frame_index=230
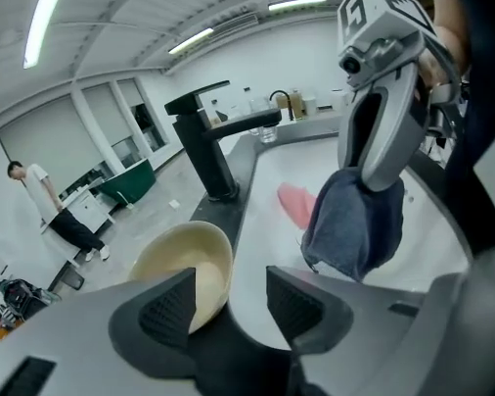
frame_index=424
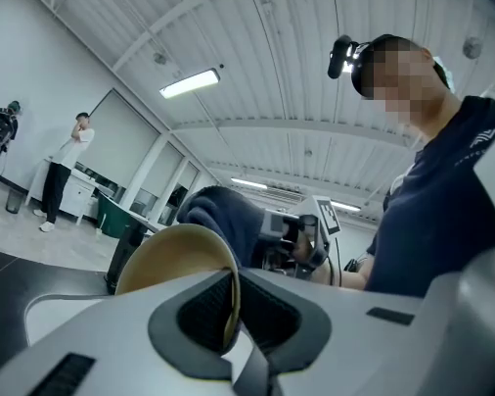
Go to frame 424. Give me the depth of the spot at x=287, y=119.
2.17 metres
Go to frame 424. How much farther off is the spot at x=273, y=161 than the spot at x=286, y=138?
0.84 metres
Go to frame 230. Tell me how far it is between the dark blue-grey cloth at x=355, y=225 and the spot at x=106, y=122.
4.08 metres
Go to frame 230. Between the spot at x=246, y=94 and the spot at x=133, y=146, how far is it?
3.52 metres
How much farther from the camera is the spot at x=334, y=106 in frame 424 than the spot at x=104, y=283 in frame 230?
0.66 metres
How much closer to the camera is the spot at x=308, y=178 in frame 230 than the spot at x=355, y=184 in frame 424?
2.70 metres
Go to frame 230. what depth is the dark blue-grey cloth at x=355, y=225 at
0.09 metres
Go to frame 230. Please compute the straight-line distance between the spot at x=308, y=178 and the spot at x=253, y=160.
0.15 metres
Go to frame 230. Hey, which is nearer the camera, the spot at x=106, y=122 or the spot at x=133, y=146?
the spot at x=106, y=122
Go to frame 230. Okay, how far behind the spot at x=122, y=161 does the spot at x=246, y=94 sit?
1.32 metres
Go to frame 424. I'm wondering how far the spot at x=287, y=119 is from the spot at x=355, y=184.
2.17 metres
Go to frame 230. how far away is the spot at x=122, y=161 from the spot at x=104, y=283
2.77 metres
